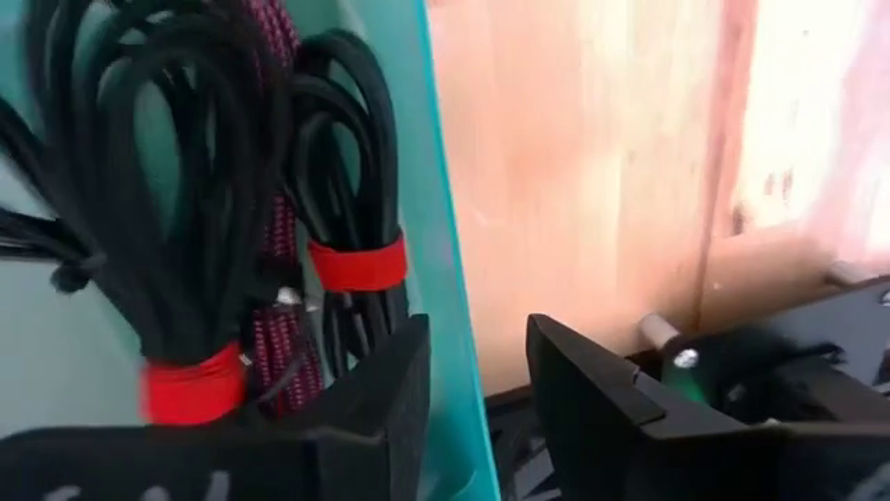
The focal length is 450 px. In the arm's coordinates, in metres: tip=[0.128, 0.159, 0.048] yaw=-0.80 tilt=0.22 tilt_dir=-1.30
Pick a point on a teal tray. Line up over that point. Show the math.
Teal tray: at (442, 209)
Spot straight below the gripper: (443, 239)
Error right in the image ≈ -0.001 m
Error up in the image ≈ 0.011 m
Image right, in the arm's axes = (cos(yaw), sin(yaw)) = (cos(-0.80), sin(-0.80)) = (0.697, -0.717)
Image up, in the arm's axes = (-sin(yaw), cos(yaw)) = (0.717, 0.697)
Move = error right × image right + error up × image up = -0.001 × (0.697, -0.717) + 0.011 × (0.717, 0.697) = (0.007, 0.008) m
New position = tip + move = (0.128, 0.159) + (0.007, 0.008) = (0.135, 0.167) m
Length of the move = √(0.007² + 0.008²) = 0.011 m
Lined up to begin with (within 0.02 m)? 0.011 < 0.02, so yes
